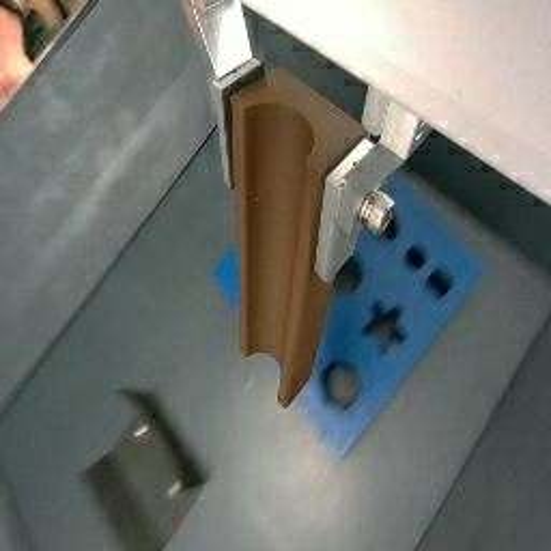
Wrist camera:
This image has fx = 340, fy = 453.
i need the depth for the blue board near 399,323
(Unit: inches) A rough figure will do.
about 15in
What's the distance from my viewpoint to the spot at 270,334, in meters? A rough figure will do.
about 0.22m
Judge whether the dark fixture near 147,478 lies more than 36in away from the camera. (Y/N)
N
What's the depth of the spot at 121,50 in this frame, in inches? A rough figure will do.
about 19in
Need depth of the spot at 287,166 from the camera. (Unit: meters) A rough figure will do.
about 0.14m
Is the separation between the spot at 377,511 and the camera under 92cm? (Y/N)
Y
